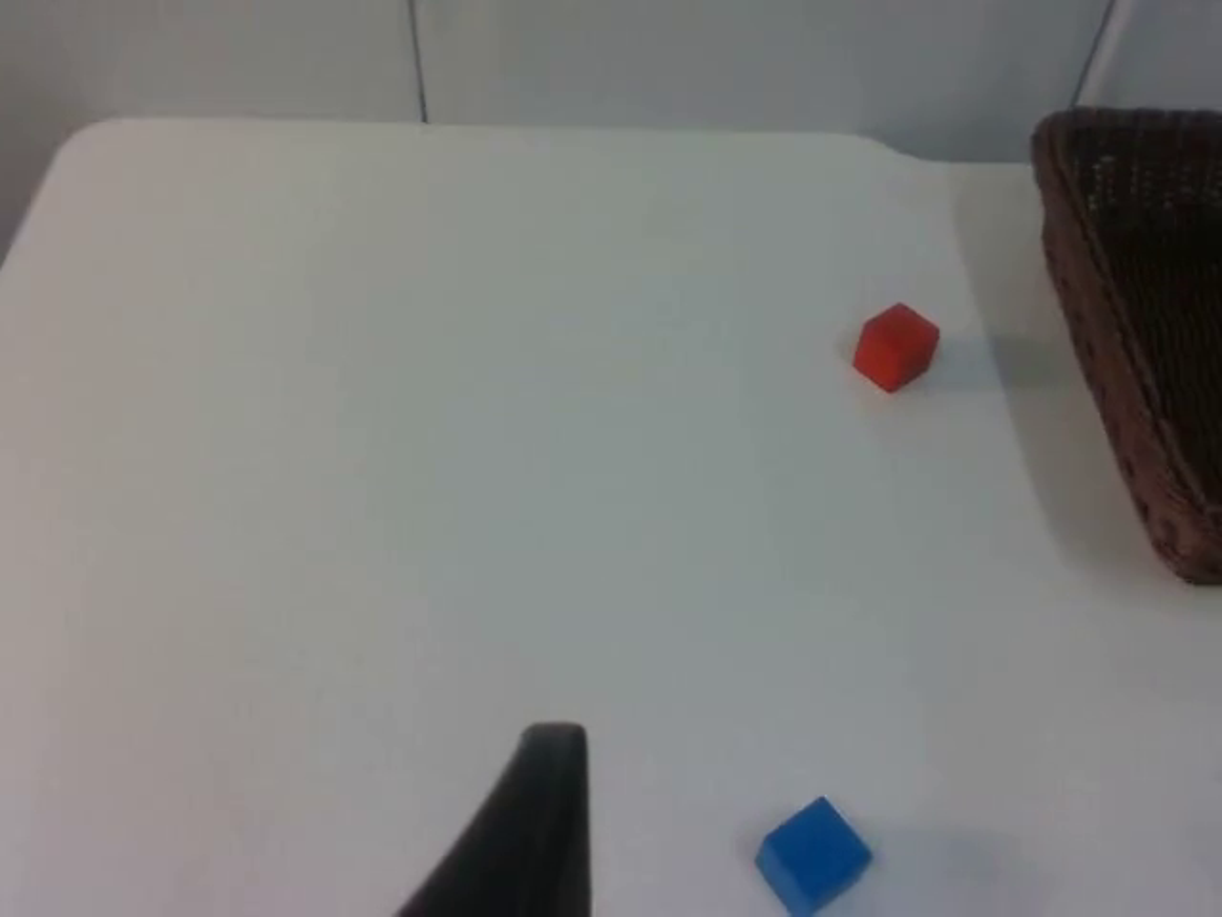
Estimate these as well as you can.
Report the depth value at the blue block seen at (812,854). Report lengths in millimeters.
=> approx. 423 mm
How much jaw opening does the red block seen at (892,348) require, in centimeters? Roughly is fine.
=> approx. 4 cm
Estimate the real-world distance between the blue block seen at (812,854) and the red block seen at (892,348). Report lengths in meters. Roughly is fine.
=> approx. 0.26 m
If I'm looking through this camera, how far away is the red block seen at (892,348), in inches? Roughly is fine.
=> approx. 23 in
